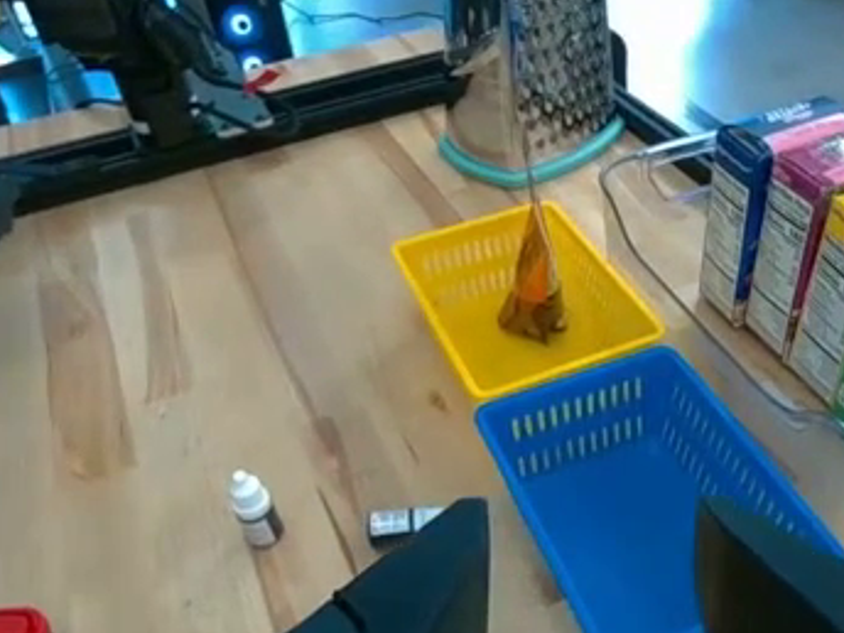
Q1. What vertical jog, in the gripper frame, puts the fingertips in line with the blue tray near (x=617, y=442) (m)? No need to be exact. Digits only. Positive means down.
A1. 0.12

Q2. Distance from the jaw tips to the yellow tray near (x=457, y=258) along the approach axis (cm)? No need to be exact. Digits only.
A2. 41

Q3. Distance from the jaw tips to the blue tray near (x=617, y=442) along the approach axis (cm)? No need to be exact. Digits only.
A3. 31

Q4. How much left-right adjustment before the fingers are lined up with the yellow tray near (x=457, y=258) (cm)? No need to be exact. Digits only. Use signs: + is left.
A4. 6

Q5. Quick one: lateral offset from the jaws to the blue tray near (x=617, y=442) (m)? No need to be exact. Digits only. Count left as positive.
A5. -0.04

